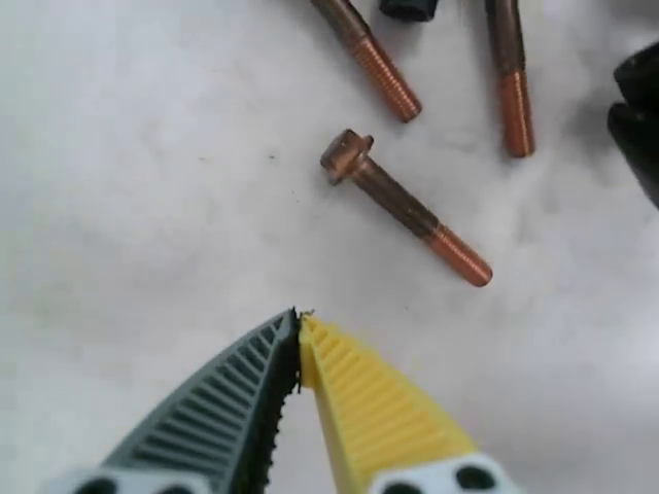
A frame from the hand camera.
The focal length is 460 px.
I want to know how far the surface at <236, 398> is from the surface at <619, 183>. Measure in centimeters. 15.3 centimeters
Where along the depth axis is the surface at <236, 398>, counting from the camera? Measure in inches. 3.8 inches
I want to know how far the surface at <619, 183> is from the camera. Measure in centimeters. 16.9 centimeters
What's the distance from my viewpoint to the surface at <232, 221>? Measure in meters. 0.177 meters
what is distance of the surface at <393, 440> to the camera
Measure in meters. 0.088 meters
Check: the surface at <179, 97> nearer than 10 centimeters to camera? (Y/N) N
